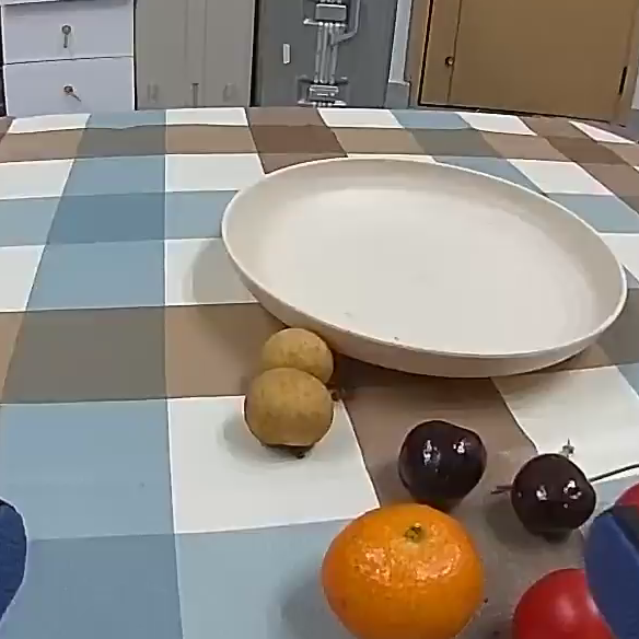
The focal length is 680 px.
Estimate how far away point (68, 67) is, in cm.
176.0
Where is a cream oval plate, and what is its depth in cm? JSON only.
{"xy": [421, 268], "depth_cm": 38.3}
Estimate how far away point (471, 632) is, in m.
0.194
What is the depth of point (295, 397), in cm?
24.8
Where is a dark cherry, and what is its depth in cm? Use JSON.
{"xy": [440, 465], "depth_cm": 22.7}
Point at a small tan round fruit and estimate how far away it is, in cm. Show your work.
Pixel: (288, 410)
Endpoints: (244, 403), (333, 414)
Apparent span = sqrt((333 - 244)**2 + (414 - 403)**2) = 90 px
Real span ~ 3.4 cm
Depth = focal length * real span / apparent span = 680 * 3.4 / 90 = 25.7 cm
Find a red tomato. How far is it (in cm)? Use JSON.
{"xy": [555, 628], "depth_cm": 16.6}
